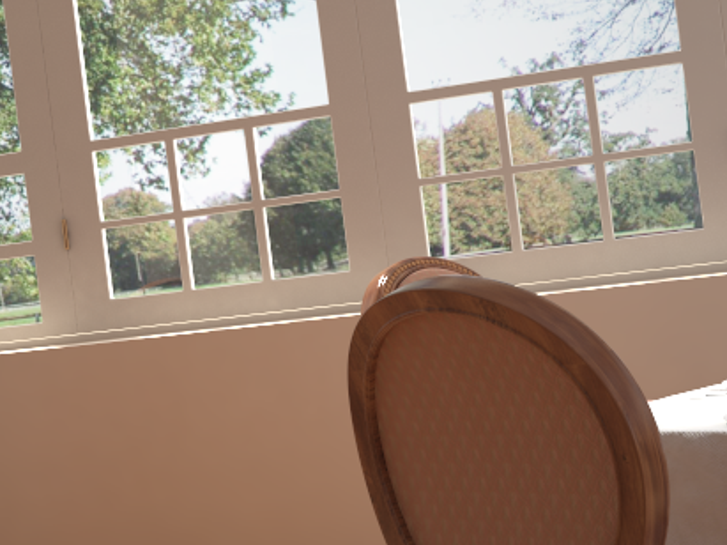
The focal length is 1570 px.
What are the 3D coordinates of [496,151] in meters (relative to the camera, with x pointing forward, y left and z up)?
(3.79, -0.31, 0.29)

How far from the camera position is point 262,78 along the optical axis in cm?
390

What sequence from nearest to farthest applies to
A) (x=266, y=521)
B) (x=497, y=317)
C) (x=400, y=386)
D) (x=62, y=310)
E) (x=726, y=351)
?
(x=497, y=317)
(x=400, y=386)
(x=726, y=351)
(x=266, y=521)
(x=62, y=310)

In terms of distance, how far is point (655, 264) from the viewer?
3713 millimetres

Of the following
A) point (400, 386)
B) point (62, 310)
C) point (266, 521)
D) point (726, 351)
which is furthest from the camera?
point (62, 310)

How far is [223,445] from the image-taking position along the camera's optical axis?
12.5 feet

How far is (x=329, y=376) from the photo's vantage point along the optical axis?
3.74 metres

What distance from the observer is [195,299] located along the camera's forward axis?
396 centimetres

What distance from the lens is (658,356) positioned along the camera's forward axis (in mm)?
3575

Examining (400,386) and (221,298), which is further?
(221,298)

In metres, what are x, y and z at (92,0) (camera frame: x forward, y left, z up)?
(3.98, 0.70, 0.70)

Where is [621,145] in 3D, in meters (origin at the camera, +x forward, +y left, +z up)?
(3.73, -0.60, 0.30)

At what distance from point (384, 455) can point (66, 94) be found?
245 cm

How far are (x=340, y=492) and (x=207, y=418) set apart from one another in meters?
0.37

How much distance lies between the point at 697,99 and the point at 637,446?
89.8 inches

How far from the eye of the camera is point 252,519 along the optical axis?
379cm

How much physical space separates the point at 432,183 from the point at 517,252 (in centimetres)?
26

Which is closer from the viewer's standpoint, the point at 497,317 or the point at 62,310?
the point at 497,317

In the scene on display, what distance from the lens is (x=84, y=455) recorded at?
388cm

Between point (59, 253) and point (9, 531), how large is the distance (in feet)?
2.37

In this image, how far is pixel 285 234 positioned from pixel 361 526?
0.74m

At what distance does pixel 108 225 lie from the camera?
4.00 metres

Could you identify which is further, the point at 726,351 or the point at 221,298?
the point at 221,298
